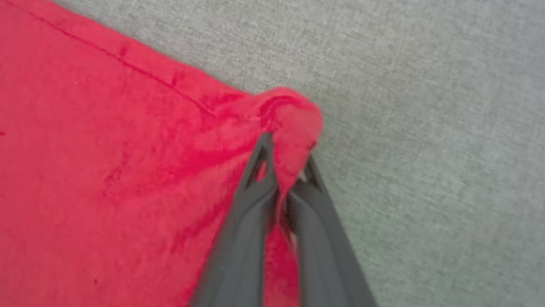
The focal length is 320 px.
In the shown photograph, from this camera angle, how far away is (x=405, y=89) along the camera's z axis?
129 millimetres

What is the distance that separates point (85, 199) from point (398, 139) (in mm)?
128

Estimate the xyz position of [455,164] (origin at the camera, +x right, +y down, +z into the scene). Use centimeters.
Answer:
(7.7, 0.5, 12.9)

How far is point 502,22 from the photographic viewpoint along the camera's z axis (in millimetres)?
132

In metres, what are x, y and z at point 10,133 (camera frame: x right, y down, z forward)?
(-0.106, -0.008, 0.123)

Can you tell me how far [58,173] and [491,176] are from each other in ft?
0.584

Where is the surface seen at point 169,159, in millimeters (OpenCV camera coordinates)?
(-41, 2, 123)

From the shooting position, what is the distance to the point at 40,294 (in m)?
0.122

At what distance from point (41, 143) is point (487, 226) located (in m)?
0.186

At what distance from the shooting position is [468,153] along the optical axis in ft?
0.426

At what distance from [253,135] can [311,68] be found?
0.127ft

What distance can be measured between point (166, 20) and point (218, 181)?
0.072 meters

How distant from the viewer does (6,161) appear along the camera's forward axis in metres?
0.123

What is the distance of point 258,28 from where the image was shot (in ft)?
0.419

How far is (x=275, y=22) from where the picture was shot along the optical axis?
5.04 inches

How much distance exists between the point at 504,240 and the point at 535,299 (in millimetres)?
29

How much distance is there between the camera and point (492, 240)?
13.0 centimetres

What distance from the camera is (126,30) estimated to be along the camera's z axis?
12.6cm
